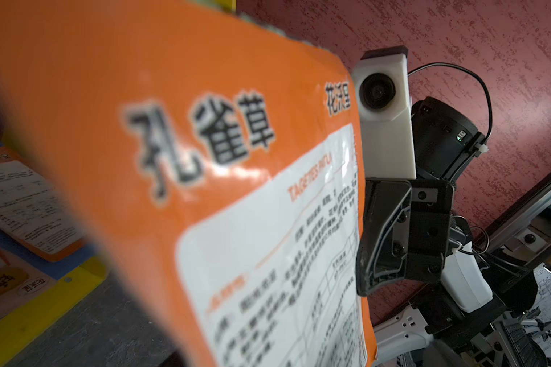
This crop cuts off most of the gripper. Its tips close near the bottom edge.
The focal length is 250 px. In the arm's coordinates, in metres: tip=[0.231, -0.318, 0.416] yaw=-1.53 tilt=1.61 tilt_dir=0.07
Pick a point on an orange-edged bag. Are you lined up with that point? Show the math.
Orange-edged bag: pixel (186, 120)
Where the gripper would land if lowered straight down: below the picture
Gap right in the picture ≈ -0.063 m
Gap up in the picture ≈ -0.030 m (measured parallel to the ground, though from here the point appears above the landing spot)
Picture right, in the arm's axes = (cos(yaw), sin(yaw)) = (cos(-1.53), sin(-1.53)) = (0.041, -0.999)
Picture up, in the arm's axes = (-sin(yaw), cos(yaw)) = (0.999, 0.041)
Move = gap right * picture right + gap up * picture up = -0.063 * (0.041, -0.999) + (-0.030) * (0.999, 0.041) = (-0.033, 0.062) m
Target = tip + move = (0.231, -0.318) + (-0.033, 0.062) = (0.198, -0.256) m
Length of the move = sqrt((-0.033)^2 + 0.062^2) = 0.070 m
Lined up (within 0.02 m)? 0.070 >= 0.02, so no
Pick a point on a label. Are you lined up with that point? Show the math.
Label: pixel (266, 259)
Where the gripper would land if lowered straight down: below the picture
Gap right in the picture ≈ -0.042 m
Gap up in the picture ≈ -0.027 m (measured parallel to the ground, though from here the point appears above the landing spot)
Picture right, in the arm's axes = (cos(yaw), sin(yaw)) = (cos(-1.53), sin(-1.53)) = (0.041, -0.999)
Picture up, in the arm's axes = (-sin(yaw), cos(yaw)) = (0.999, 0.041)
Move = gap right * picture right + gap up * picture up = -0.042 * (0.041, -0.999) + (-0.027) * (0.999, 0.041) = (-0.029, 0.041) m
Target = tip + move = (0.231, -0.318) + (-0.029, 0.041) = (0.202, -0.277) m
Length of the move = sqrt((-0.029)^2 + 0.041^2) = 0.050 m
Lined up (within 0.02 m)? 0.050 >= 0.02, so no
